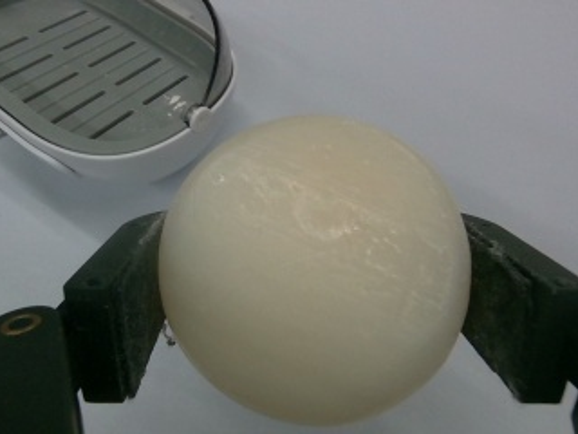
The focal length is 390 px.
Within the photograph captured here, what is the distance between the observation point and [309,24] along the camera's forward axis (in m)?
0.216

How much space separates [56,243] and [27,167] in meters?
0.045

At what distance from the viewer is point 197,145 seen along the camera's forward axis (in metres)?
0.154

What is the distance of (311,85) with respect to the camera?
20.2 cm

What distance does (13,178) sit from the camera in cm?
18.4

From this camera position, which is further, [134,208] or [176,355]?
[134,208]

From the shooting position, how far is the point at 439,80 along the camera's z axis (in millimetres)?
203

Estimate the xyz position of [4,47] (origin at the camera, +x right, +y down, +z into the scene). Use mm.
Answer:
(-123, -73, 163)

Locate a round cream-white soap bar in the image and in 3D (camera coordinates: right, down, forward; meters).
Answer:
(315,270), at (0.005, 0.010, 0.073)

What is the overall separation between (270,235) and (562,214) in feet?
0.529

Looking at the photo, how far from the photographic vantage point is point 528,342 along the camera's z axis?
0.071m

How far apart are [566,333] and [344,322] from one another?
38mm

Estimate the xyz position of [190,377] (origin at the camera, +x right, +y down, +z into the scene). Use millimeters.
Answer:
(-39, 63, 154)

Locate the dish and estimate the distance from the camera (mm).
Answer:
(85,85), 160 mm

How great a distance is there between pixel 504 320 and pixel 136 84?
159 mm

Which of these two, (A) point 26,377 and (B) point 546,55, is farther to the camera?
(B) point 546,55

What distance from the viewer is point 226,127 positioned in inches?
7.62

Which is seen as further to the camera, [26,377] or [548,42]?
[548,42]

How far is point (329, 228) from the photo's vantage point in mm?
74
